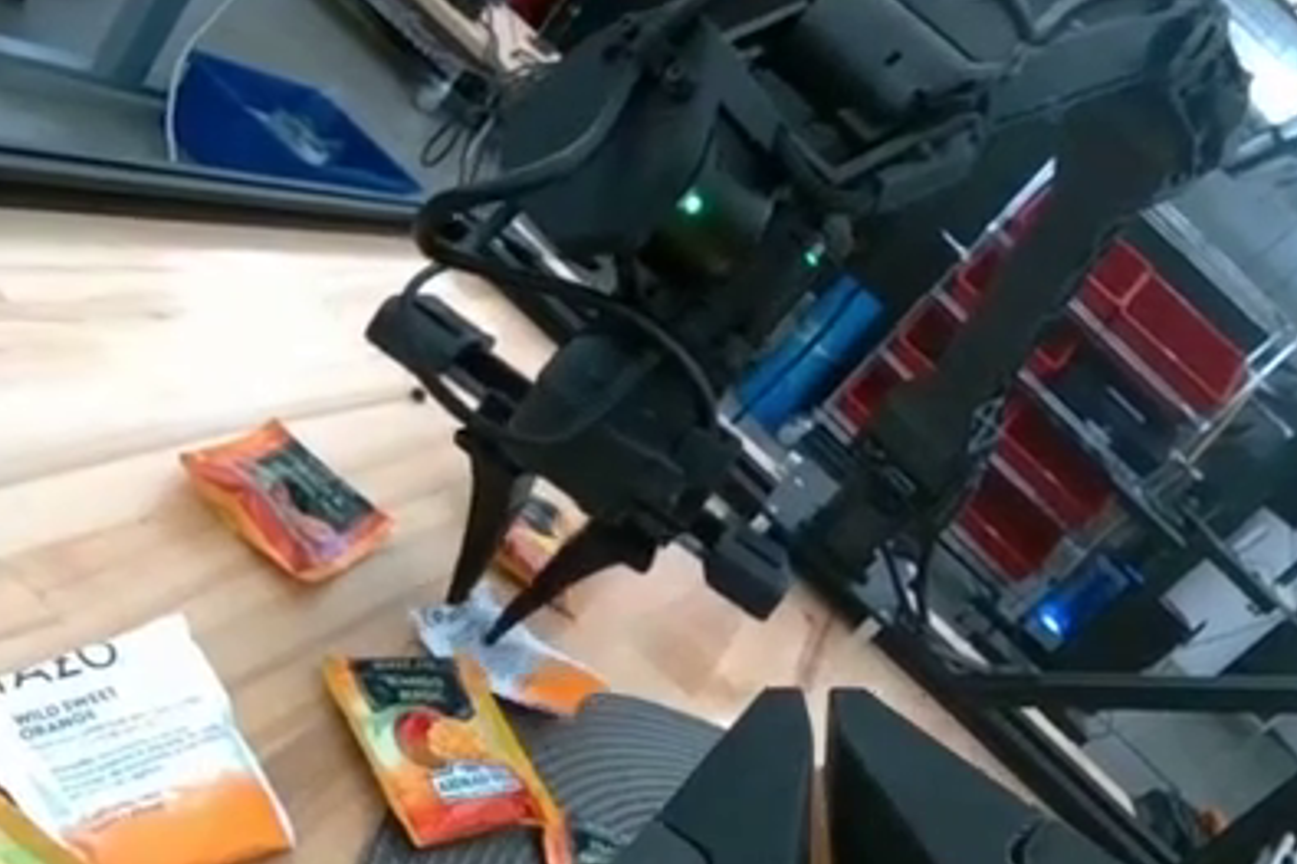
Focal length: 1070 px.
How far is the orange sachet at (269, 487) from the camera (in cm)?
39.2
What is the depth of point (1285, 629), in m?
4.258
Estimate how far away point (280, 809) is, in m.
0.297
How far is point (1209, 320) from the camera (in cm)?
442.0
